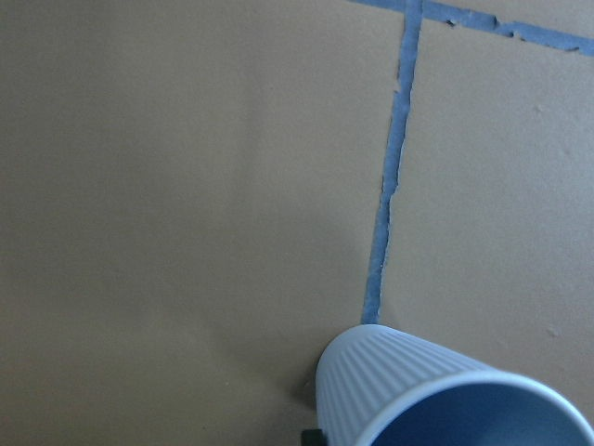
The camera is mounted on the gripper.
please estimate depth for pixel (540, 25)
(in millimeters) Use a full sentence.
In this image, the depth of pixel (540, 25) is roughly 241 mm.
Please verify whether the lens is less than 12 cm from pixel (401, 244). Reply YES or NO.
NO
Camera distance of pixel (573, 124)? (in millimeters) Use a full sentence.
The depth of pixel (573, 124) is 244 mm.
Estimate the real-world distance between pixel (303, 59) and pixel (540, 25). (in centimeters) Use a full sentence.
The segment joining pixel (303, 59) and pixel (540, 25) has a length of 13.7 cm.
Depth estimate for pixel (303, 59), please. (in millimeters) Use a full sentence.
Looking through the camera, pixel (303, 59) is about 221 mm away.
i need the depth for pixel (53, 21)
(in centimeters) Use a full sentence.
Measured from the camera, pixel (53, 21) is 20.3 cm away.
